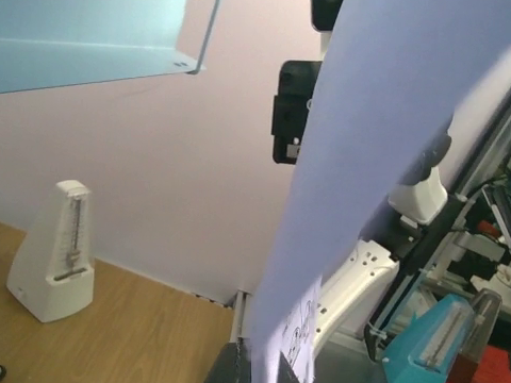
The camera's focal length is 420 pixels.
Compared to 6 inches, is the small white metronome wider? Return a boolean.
False

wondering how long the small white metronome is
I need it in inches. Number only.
7.5

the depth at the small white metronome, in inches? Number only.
23.5

